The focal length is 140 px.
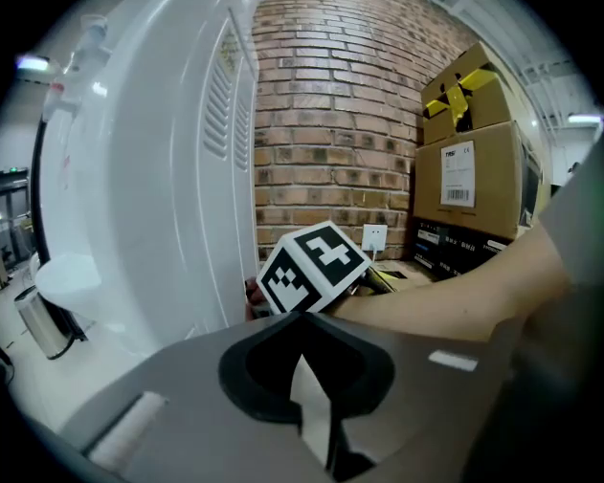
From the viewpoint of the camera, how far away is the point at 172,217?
0.081 metres

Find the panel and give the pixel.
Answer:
(137, 188)

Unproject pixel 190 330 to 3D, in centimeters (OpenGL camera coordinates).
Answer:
(-9.1, -7.4, -9.0)

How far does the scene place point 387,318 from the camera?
0.090 meters

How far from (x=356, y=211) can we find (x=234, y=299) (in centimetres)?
41.0

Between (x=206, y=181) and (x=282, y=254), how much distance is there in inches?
4.12

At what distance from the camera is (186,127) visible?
0.077 meters

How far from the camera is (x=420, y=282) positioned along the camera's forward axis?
1.030 feet

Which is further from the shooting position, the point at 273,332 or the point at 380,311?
the point at 380,311

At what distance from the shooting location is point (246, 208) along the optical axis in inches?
9.48

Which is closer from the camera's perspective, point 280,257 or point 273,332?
point 273,332

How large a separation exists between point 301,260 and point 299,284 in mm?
20

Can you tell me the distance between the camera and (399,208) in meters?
0.434

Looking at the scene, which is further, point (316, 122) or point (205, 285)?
point (316, 122)

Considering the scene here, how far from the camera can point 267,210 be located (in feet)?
1.426

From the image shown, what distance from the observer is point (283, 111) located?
1.141 ft

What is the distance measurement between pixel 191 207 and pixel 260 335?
4.41 inches

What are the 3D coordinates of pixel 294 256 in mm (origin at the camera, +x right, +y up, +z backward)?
(-6, -12, -112)
